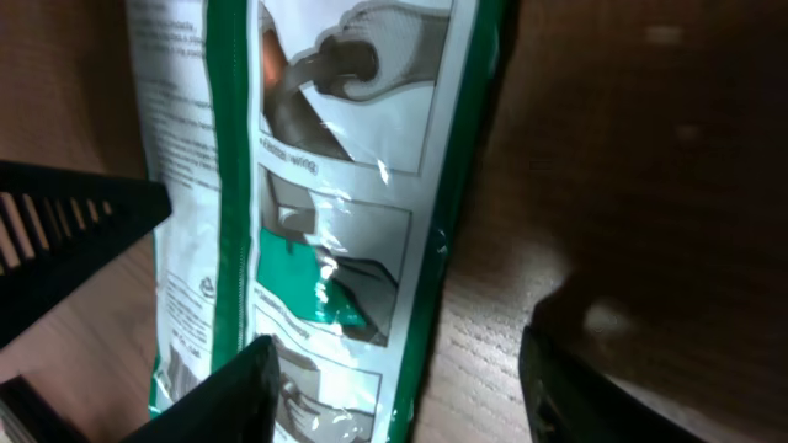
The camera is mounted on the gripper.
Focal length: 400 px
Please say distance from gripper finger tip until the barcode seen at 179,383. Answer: 13.3 centimetres.
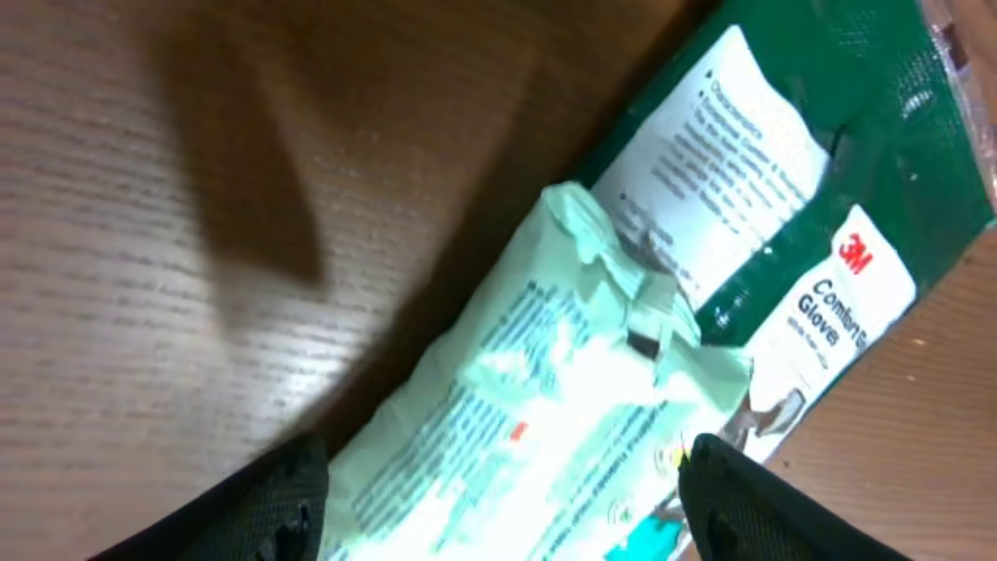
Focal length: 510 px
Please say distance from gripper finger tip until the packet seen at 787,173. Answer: 10.4 centimetres.
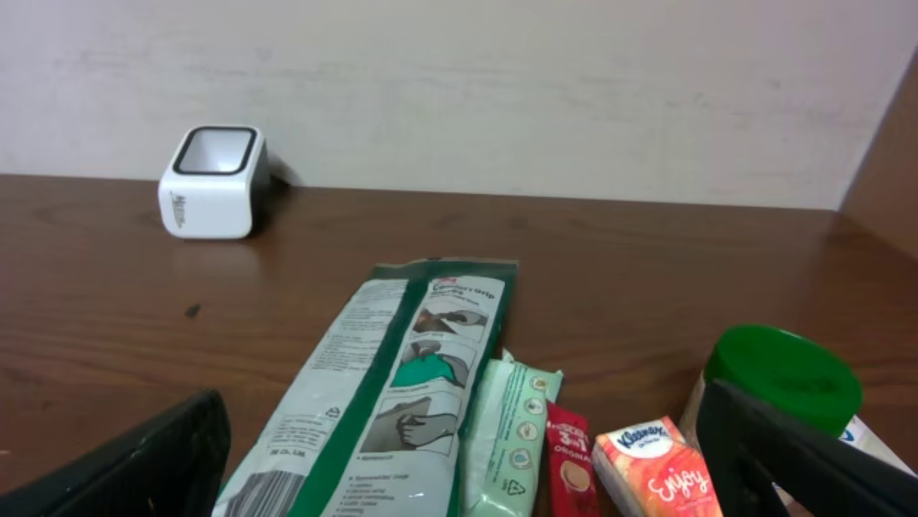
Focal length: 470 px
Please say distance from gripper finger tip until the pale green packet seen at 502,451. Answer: 18.4 centimetres.
